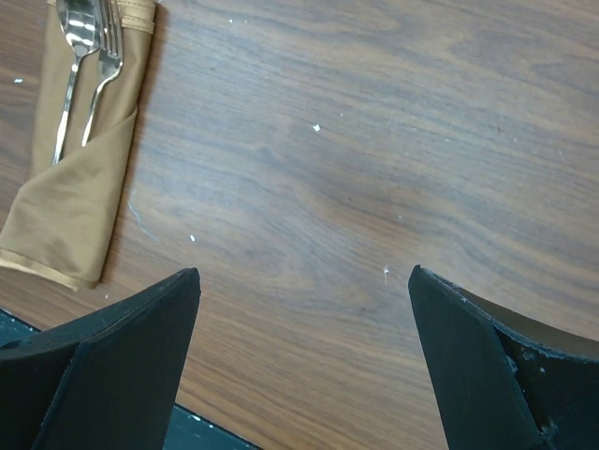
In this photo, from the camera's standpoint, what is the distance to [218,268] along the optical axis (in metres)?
0.32

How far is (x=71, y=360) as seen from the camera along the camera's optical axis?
0.228 feet

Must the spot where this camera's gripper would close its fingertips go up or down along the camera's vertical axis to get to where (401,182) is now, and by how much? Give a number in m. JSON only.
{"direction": "up", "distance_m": 0.054}

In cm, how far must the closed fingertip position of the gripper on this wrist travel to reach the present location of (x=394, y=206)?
15.0

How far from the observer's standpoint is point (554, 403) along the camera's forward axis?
0.06m

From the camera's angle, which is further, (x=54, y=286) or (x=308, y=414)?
(x=54, y=286)

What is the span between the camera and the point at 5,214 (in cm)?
35.6

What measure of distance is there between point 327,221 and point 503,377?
0.711 feet

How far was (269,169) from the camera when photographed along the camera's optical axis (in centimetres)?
29.4

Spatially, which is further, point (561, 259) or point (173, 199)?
point (173, 199)

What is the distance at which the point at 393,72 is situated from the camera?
26.2 centimetres

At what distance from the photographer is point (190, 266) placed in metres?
0.32

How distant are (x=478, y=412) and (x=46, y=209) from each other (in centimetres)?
37.8

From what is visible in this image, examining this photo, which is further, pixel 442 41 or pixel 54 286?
pixel 54 286

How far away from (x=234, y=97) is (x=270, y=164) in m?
0.06

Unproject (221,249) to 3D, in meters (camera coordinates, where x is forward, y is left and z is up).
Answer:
(0.314, 0.073, -0.016)

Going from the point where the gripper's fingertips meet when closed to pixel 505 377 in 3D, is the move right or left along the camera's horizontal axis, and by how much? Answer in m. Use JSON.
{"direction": "right", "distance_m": 0.044}

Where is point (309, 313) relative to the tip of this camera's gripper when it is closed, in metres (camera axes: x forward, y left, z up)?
(0.158, -0.003, -0.051)

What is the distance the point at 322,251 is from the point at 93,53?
0.799 ft

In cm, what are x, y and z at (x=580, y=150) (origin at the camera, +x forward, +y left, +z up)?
(24.6, -18.5, 5.4)

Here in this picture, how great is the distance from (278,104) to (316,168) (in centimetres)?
5.7

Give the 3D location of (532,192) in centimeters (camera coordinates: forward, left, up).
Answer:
(25.7, -15.9, 2.7)

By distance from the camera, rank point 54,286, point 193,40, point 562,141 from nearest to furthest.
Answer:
point 562,141 < point 193,40 < point 54,286

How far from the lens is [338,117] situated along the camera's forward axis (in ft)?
0.91

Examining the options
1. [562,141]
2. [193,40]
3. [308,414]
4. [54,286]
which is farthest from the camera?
[54,286]

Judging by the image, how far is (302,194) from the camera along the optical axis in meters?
0.29

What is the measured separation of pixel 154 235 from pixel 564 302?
1.088 ft
